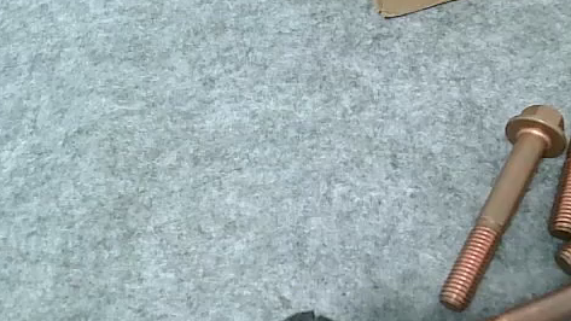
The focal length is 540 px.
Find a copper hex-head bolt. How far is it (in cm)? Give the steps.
Pixel: (536, 132)
Opposite edges: (440, 290), (553, 108)
Apparent size = √((553 - 440)² + (290 - 108)²) = 214 px
Real size ≈ 7.2 cm
Distance from the camera = focal length × real size / apparent size = 540 × 7.2 / 214 = 18.2 cm
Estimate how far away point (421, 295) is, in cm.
17.5
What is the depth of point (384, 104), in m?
0.209
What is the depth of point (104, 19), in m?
0.245
